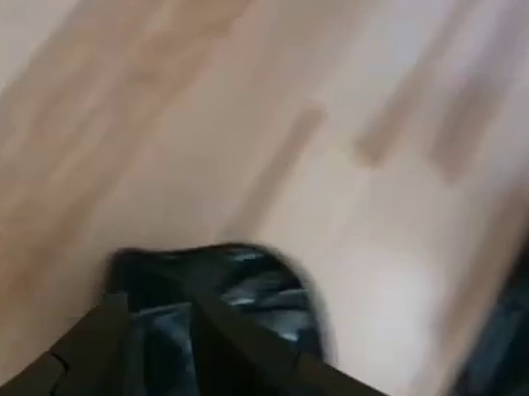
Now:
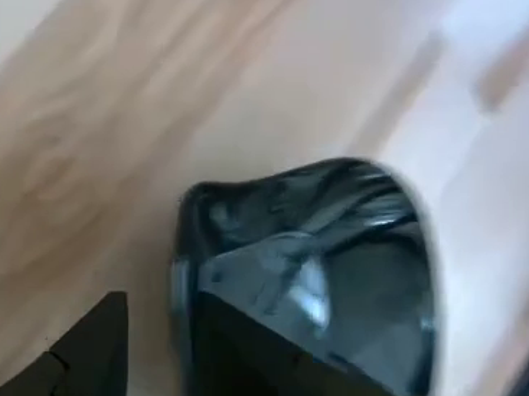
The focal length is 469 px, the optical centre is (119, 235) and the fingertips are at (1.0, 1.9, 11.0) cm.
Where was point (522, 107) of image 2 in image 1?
[405, 158]
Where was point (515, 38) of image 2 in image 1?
[390, 100]
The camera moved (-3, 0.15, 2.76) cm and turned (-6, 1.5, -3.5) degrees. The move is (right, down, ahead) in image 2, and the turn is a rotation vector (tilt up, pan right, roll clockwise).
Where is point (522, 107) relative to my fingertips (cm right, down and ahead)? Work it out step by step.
In image 1: (405, 158)
Lens distortion: small
With the camera's turn undone = (405, 158) rotated by (6, -1.5, 3.5) degrees = (400, 126)
Parallax in x = 400 − 522 = -122 px
Pixels from centre = 400 − 119 = 281 px
Depth = (focal length × move right − pixels from centre × move ahead) ÷ parallax = (469 × (-3) − 281 × 2.76) ÷ (-122) = (-1407 − 775.56) ÷ (-122) = -2182.56 ÷ (-122) = 17.9 cm
Right of the camera ≈ 15.6 cm
Down from the camera ≈ -5.0 cm
From the fingertips = (right, down, depth) − fingertips = (15.6, -5.0, 17.9) − (1.0, 1.9, 11.0) = (14.6, -6.9, 6.9) cm
If I closed now, would that point be between the fingertips? no
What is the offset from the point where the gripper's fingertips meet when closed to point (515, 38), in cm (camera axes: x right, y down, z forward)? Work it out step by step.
In image 1: (390, 100)
Lens distortion: small
With the camera's turn undone = (390, 100) rotated by (6, -1.5, 3.5) degrees = (392, 65)
Parallax in x = 392 − 515 = -123 px
Pixels from centre = 392 − 119 = 273 px
Depth = (focal length × move right − pixels from centre × move ahead) ÷ parallax = (469 × (-3) − 273 × 2.76) ÷ (-123) = (-1407 − 753.48) ÷ (-123) = -2160.48 ÷ (-123) = 17.6 cm
Right of the camera ≈ 15.1 cm
Down from the camera ≈ -7.5 cm
From the fingertips = (right, down, depth) − fingertips = (15.1, -7.5, 17.6) − (1.0, 1.9, 11.0) = (14.1, -9.4, 6.6) cm
If I closed now, would that point be between the fingertips? no
